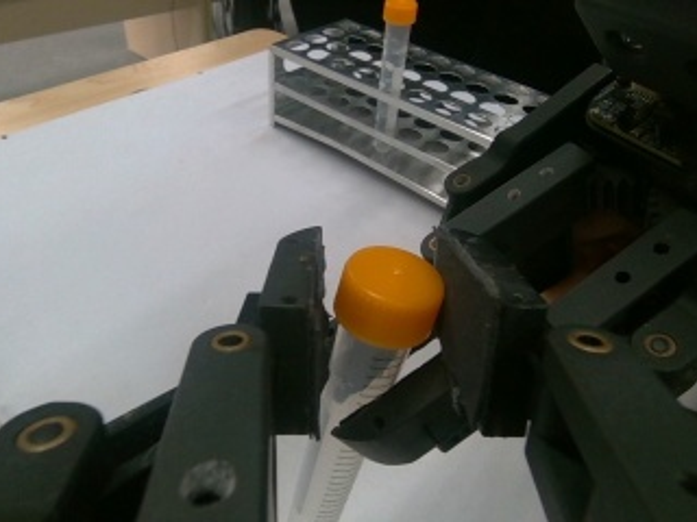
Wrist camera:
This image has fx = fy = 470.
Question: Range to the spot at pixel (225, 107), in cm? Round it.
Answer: ~44 cm

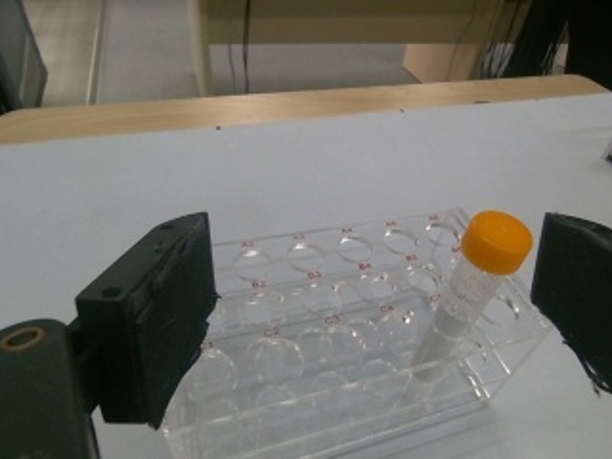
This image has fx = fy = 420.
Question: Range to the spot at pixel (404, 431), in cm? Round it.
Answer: ~20 cm

